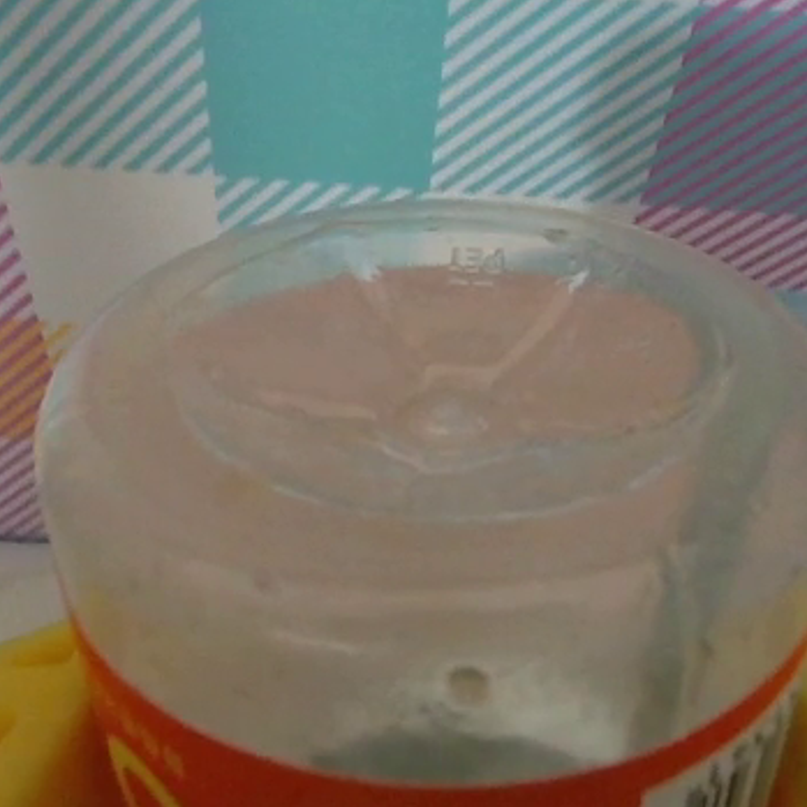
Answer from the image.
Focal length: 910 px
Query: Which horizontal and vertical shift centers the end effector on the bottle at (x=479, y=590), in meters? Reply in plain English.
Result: Roughly 0.002 metres to the right and 0.031 metres up.
